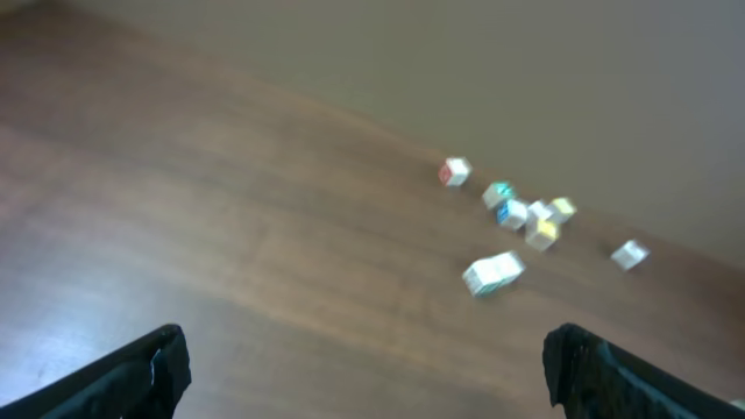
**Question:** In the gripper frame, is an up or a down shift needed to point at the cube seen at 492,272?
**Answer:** For pointing at the cube seen at 492,272, the required vertical shift in the end effector's frame is down.

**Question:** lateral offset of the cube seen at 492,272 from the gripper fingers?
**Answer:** The lateral shift required before the jaws line up with the cube seen at 492,272 is 5.5 inches right.

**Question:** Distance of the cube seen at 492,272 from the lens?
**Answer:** Looking through the camera, the cube seen at 492,272 is about 17.3 inches away.

